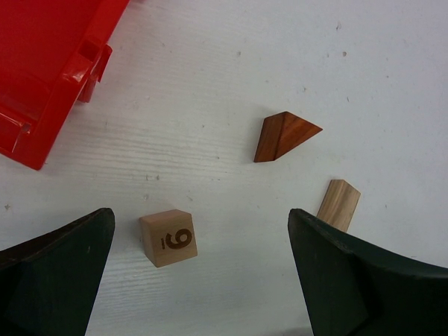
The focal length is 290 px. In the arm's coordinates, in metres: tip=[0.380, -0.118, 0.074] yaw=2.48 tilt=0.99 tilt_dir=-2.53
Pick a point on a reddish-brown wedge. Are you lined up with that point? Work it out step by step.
Reddish-brown wedge: pixel (284, 135)
Going straight down, the gripper lands at: (172, 223)
Gap right in the image ≈ 0.089 m
Gap up in the image ≈ 0.067 m
Image right, in the arm's axes = (cos(yaw), sin(yaw)) = (cos(2.48), sin(2.48)) = (-0.789, 0.614)
Image up, in the arm's axes = (-sin(yaw), cos(yaw)) = (-0.614, -0.789)
Move = gap right × image right + gap up × image up = 0.089 × (-0.789, 0.614) + 0.067 × (-0.614, -0.789) = (-0.111, 0.002) m
Target = tip + move = (0.380, -0.118) + (-0.111, 0.002) = (0.269, -0.116) m
Distance to move = √((-0.111)² + 0.002²) = 0.111 m
Lined up (within 0.02 m)? 0.111 ≥ 0.02, so no
